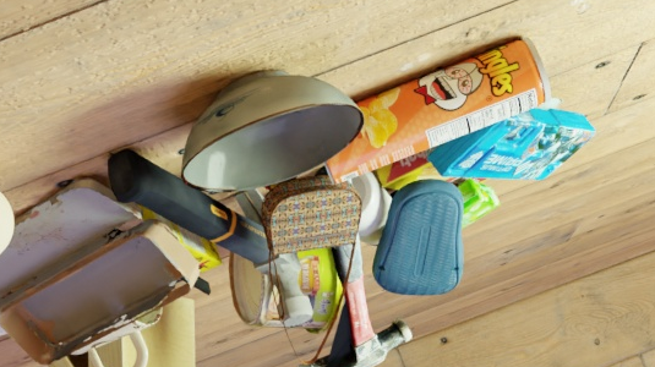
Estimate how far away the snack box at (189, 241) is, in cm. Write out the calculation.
Edge pixels: (137, 205), (208, 271)
Actual size across the view ≈ 9.6 cm
Size in pixels = √((208 − 137)² + (271 − 205)²) = 97 px
Focal length ≈ 1120 px
Distance = focal length × actual size / size in pixels = 1120 × 9.6 / 97 = 110.8 cm
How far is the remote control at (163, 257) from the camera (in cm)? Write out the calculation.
Edge pixels: (119, 236), (210, 292)
Actual size across the view ≈ 10.4 cm
Size in pixels = √((210 − 119)² + (292 − 236)²) = 107 px
Distance = focal length × actual size / size in pixels = 1120 × 10.4 / 107 = 108.9 cm
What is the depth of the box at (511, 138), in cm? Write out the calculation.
Edge pixels: (440, 174), (586, 118)
Actual size across the view ≈ 16.3 cm
Size in pixels = √((586 − 440)² + (174 − 118)²) = 156 px
Distance = focal length × actual size / size in pixels = 1120 × 16.3 / 156 = 117.0 cm
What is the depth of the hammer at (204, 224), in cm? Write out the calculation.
Edge pixels: (123, 149), (309, 324)
Actual size across the view ≈ 23.9 cm
Size in pixels = √((309 − 123)² + (324 − 149)²) = 255 px
Distance = focal length × actual size / size in pixels = 1120 × 23.9 / 255 = 105.0 cm
